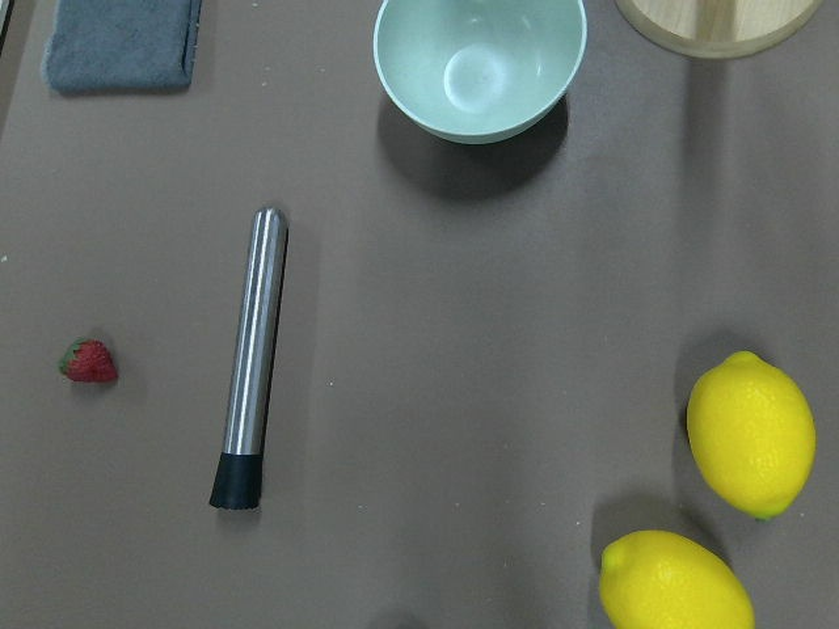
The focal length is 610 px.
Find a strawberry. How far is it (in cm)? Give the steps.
Position in the image: (85, 361)
Opposite edges: (88, 338), (88, 381)
Size in pixels = 381 - 338 = 43 px
True size ~ 3.1 cm
Depth = focal length * true size / size in pixels = 610 * 3.1 / 43 = 44.0 cm
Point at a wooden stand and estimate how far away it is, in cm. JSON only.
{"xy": [712, 29], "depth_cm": 40.7}
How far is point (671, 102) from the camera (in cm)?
41.4
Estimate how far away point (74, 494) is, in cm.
43.8
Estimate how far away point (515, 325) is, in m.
0.408
